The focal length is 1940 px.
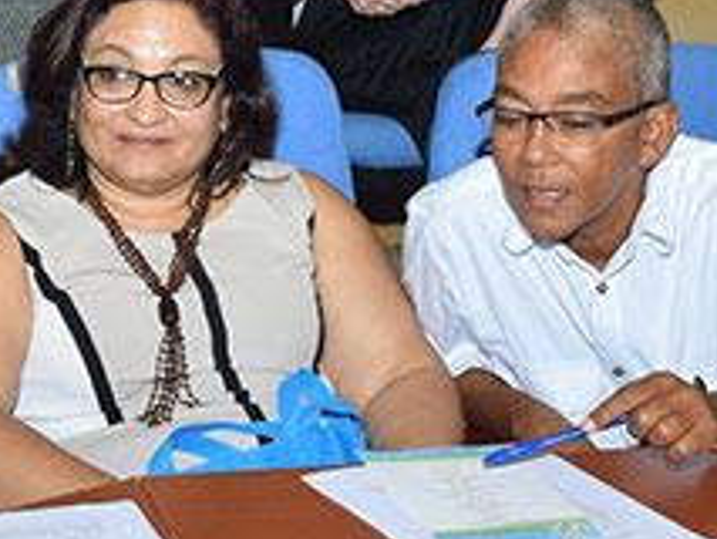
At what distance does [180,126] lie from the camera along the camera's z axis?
2.12 m

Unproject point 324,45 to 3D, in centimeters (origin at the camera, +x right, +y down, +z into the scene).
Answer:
(-6, -40, 347)

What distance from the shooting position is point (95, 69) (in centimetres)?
212

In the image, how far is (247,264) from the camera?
2180mm

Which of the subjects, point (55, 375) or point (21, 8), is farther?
point (21, 8)

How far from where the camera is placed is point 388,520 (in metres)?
1.66

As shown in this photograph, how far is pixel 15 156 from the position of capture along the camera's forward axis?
226 cm

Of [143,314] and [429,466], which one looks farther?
[143,314]

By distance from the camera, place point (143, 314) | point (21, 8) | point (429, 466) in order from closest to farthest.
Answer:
point (429, 466) → point (143, 314) → point (21, 8)

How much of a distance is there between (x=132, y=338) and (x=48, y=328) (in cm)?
9

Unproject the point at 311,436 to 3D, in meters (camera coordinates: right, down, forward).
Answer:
(-0.05, 0.16, 1.86)

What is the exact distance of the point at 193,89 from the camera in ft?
7.02

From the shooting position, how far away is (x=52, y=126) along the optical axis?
219 centimetres

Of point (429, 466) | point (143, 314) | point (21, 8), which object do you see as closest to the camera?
point (429, 466)

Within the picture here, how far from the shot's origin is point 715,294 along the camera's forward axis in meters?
2.40

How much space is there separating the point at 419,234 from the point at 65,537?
0.94 metres

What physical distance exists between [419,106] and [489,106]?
112 centimetres

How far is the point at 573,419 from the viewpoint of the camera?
237 centimetres

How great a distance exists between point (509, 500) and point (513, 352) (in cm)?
73

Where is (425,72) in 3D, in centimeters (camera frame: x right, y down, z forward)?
(12, -34, 341)

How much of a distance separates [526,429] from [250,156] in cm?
45

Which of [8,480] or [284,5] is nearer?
[8,480]

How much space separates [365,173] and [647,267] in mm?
1040
